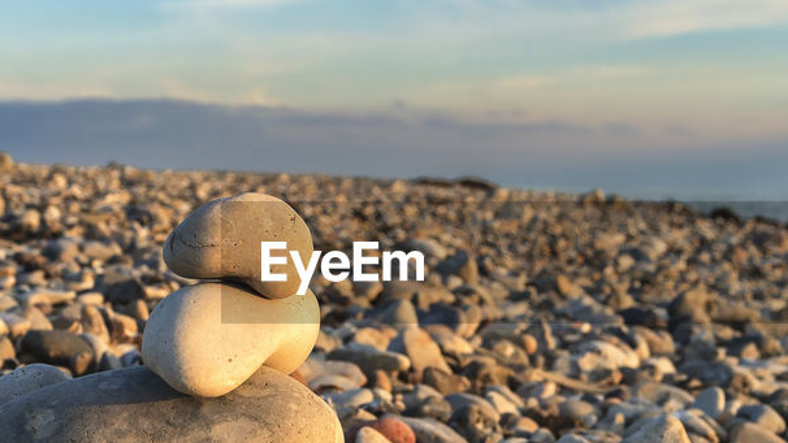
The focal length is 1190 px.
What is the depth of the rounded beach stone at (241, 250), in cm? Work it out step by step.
Opposite edges: (163, 246), (312, 245)
Physical span: about 34.6 cm
Span in the image = sqrt((312 - 163)^2 + (246 - 245)^2) = 149 px
Depth = focal length * physical span / span in the image = 1190 * 34.6 / 149 = 276.3 cm
